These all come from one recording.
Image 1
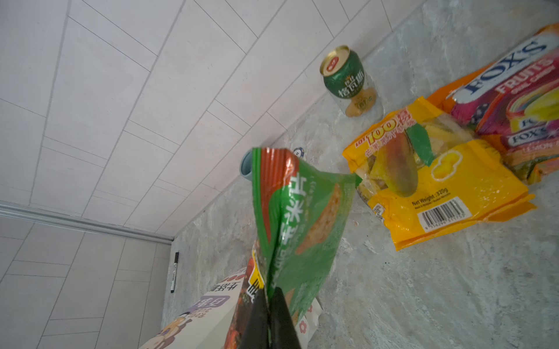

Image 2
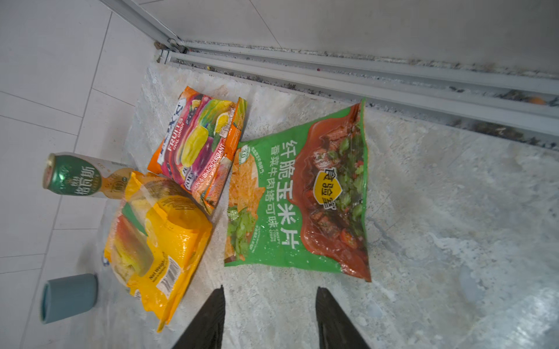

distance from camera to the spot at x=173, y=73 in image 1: 17 in
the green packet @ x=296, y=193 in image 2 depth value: 6 in
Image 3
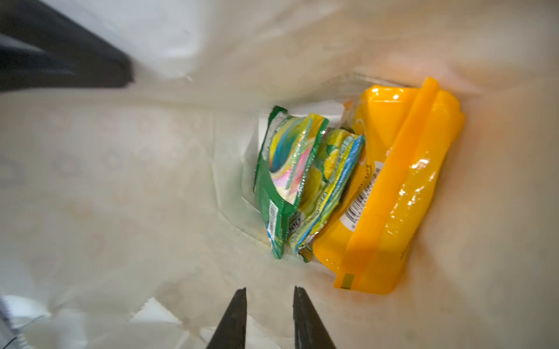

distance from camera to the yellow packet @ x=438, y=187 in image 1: 9 in
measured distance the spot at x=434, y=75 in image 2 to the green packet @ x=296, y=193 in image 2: 7 in
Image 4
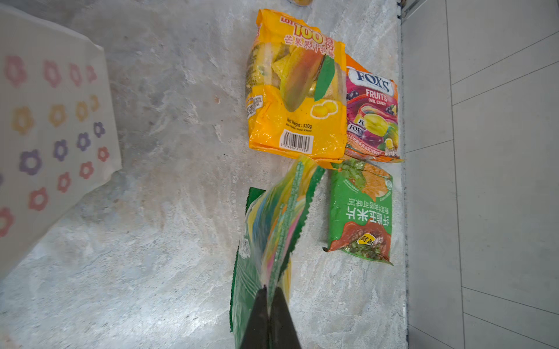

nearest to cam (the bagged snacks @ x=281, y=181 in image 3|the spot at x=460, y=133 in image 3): The spot at x=460, y=133 in image 3
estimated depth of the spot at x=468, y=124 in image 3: 5 in
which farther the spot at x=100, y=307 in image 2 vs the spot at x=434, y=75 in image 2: The spot at x=100, y=307 in image 2
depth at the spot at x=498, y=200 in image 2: 5 in
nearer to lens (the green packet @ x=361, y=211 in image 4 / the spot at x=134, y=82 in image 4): The spot at x=134, y=82 in image 4
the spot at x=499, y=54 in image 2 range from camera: 6 in
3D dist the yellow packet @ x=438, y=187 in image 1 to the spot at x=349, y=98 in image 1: 8 in
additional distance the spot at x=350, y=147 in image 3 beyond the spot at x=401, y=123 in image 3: 1 in
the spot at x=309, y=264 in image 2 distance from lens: 6 in
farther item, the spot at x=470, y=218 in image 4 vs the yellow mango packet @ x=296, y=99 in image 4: The spot at x=470, y=218 in image 4
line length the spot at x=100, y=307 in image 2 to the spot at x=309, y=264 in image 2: 20 in
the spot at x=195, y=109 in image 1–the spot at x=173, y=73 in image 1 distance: 3 in
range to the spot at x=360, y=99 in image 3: 6 in
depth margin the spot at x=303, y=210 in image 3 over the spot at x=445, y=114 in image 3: 3 in
